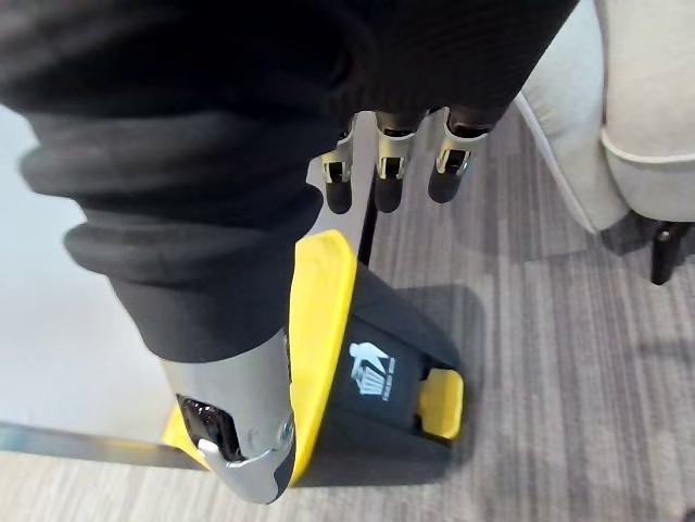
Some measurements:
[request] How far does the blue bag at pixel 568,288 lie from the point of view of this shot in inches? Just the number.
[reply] blue bag not visible
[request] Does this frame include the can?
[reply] yes
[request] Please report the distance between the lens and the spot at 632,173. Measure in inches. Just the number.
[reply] 13.9
